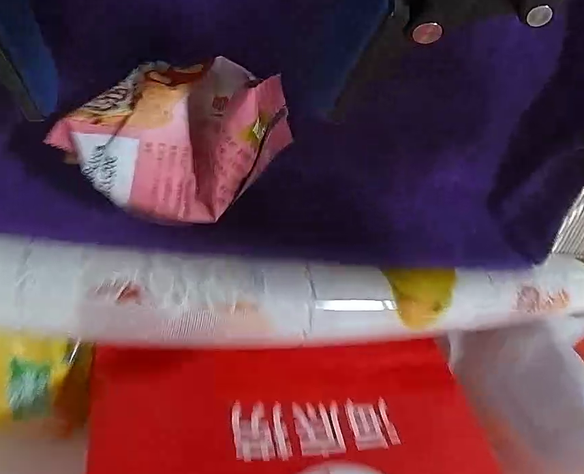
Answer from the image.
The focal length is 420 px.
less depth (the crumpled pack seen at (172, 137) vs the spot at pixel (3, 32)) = The spot at pixel (3, 32).
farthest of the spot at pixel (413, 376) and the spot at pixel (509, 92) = The spot at pixel (413, 376).
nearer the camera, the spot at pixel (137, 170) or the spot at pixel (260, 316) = The spot at pixel (137, 170).
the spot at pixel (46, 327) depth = 14.7 centimeters.
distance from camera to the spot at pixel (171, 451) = 16.0 centimeters.
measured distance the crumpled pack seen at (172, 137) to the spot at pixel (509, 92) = 19.2 centimeters.
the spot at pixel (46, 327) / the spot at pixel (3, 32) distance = 12.4 centimeters.
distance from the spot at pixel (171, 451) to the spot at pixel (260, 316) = 7.1 centimeters.
